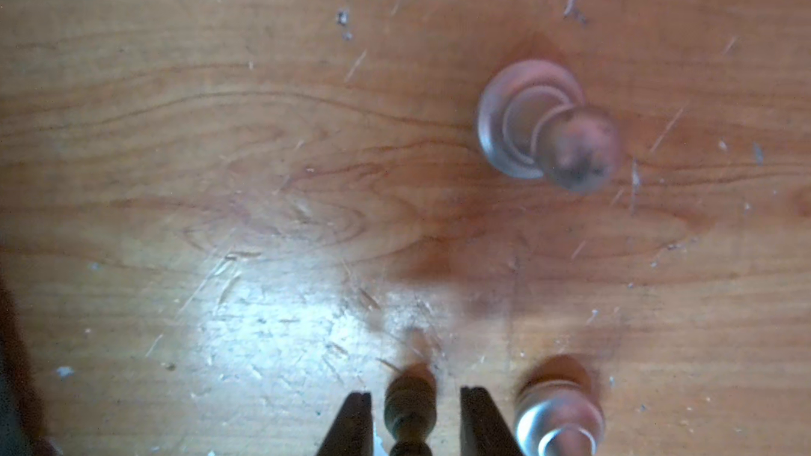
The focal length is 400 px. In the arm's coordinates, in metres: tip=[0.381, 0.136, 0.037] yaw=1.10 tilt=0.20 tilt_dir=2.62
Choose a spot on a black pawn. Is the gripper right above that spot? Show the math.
Black pawn: pixel (410, 397)
Where the gripper would land: (418, 350)
Gap right in the picture ~ -0.003 m
Gap up in the picture ~ -0.010 m
Picture right, in the arm's axes = (cos(yaw), sin(yaw)) = (cos(1.10), sin(1.10)) = (0.454, 0.891)
Picture up, in the arm's axes = (-sin(yaw), cos(yaw)) = (-0.891, 0.454)
Move = gap right * picture right + gap up * picture up = -0.003 * (0.454, 0.891) + (-0.010) * (-0.891, 0.454) = (0.008, -0.007) m
New position = tip + move = (0.381, 0.136) + (0.008, -0.007) = (0.389, 0.129) m
Distance to move = sqrt(0.008**2 + (-0.007)**2) = 0.011 m
Lined up (within 0.02 m)? 0.011 < 0.02, so yes
